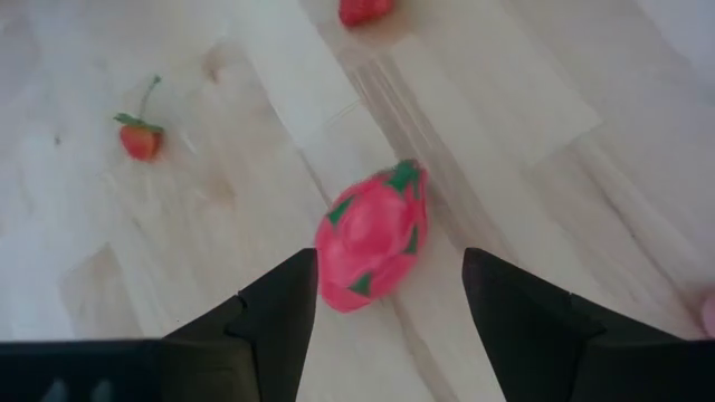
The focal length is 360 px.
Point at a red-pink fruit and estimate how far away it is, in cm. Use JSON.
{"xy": [372, 235], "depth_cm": 14.9}
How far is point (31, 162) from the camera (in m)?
0.267
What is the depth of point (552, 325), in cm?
6.5
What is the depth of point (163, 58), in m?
0.253
